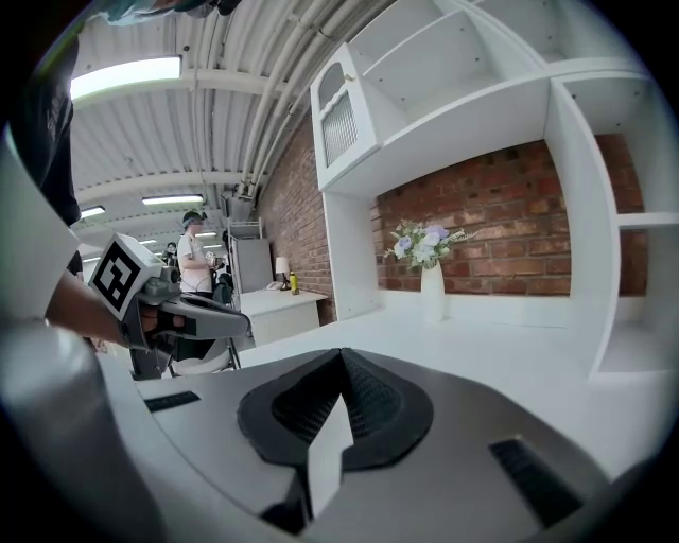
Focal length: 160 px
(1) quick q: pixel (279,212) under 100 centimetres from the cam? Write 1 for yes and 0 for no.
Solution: 0
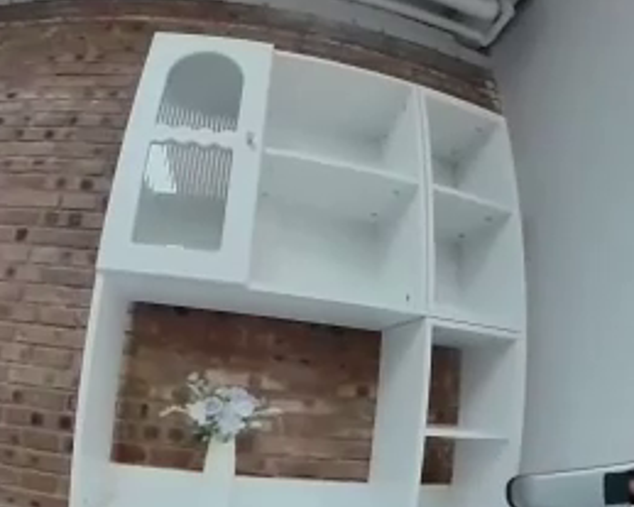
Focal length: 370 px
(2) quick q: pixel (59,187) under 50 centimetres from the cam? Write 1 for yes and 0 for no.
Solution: 0
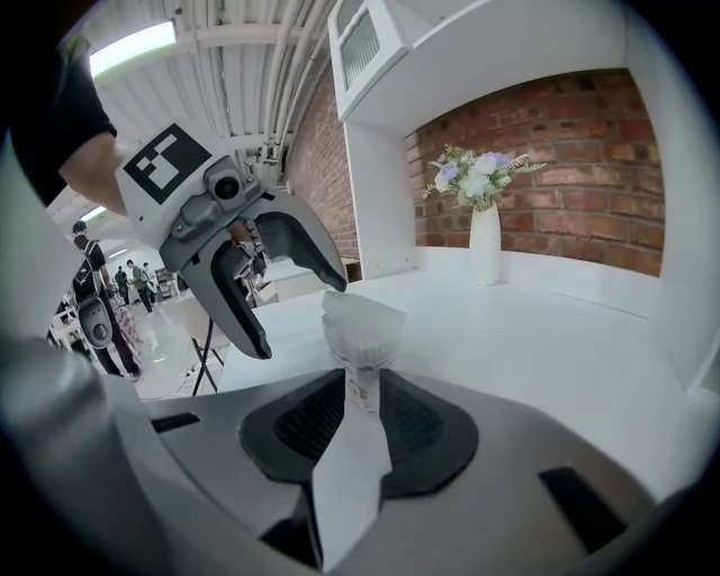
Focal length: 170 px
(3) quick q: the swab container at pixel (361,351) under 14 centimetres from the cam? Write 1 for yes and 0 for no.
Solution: 1
